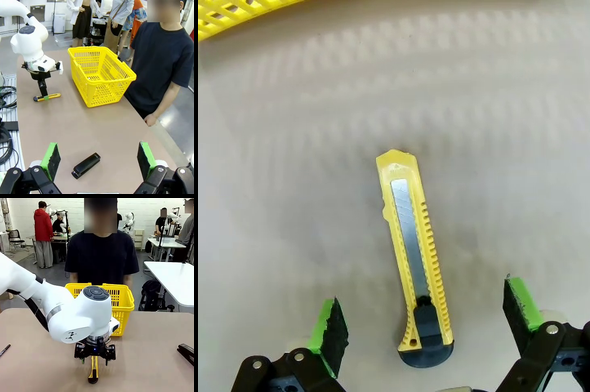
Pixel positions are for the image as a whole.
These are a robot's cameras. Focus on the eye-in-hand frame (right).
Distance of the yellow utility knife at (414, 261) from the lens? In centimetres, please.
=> about 16.7 centimetres
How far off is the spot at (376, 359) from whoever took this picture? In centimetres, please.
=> about 18.9 centimetres
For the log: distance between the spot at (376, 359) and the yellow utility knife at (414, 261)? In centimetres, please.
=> about 8.5 centimetres
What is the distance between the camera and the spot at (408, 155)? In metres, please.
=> about 0.160 metres
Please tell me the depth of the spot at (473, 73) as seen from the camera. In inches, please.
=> about 6.2 inches
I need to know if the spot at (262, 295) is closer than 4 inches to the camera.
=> nope
